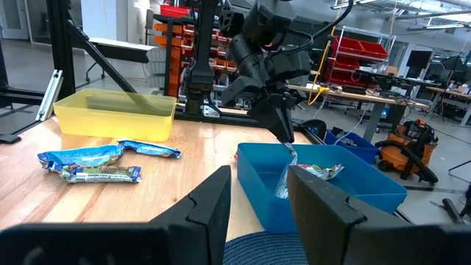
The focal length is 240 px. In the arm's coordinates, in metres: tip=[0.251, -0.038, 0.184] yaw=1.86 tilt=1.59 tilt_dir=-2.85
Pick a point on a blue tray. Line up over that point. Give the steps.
Blue tray: pixel (263, 158)
Going straight down, the gripper lands: below the picture
Error right in the picture ~ 0.066 m
Error up in the picture ~ 0.363 m
Picture right, in the arm's axes = (cos(yaw), sin(yaw)) = (cos(1.86), sin(1.86)) = (-0.285, 0.958)
Picture up, in the arm's axes = (-sin(yaw), cos(yaw)) = (-0.958, -0.285)
Move = error right * picture right + error up * picture up = 0.066 * (-0.285, 0.958) + 0.363 * (-0.958, -0.285) = (-0.367, -0.040) m
Goal = tip + move = (0.251, -0.038) + (-0.367, -0.040) = (-0.116, -0.078) m
Distance to move = sqrt((-0.367)**2 + (-0.040)**2) = 0.369 m
Already lined up (within 0.02 m)? 0.369 >= 0.02, so no
